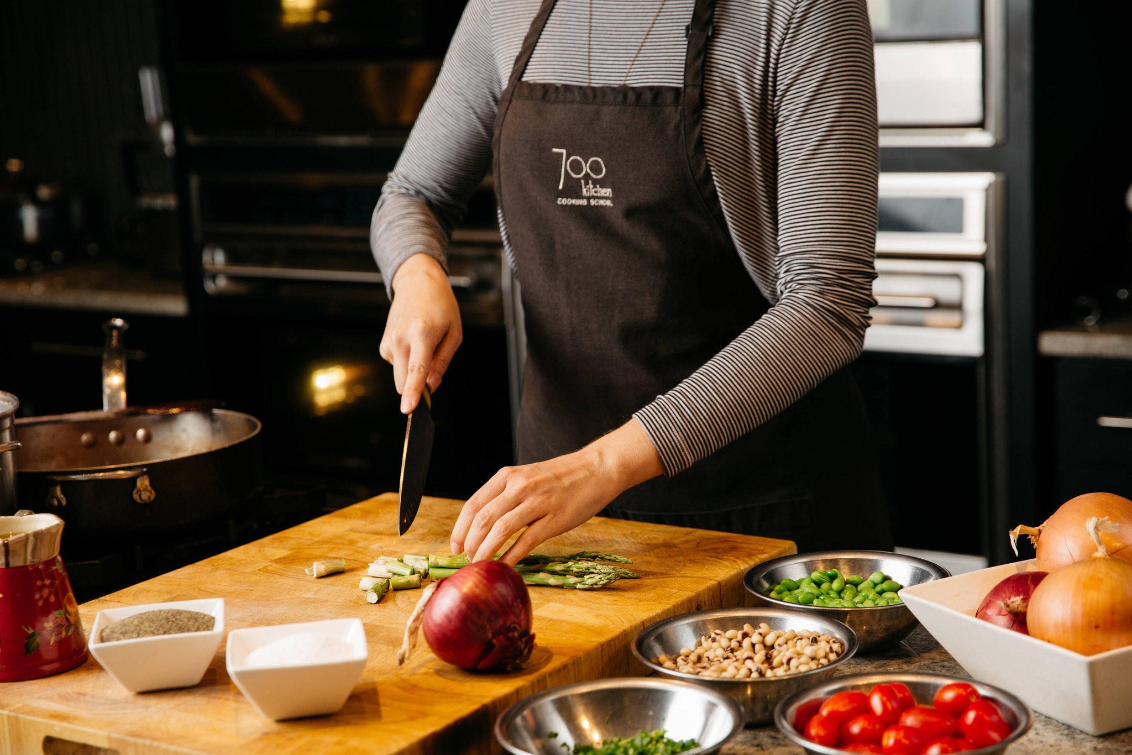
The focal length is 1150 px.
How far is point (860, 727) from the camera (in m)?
0.82
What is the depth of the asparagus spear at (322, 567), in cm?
128.8
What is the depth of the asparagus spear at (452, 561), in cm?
126.0
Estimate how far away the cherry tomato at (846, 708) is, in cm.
83.3
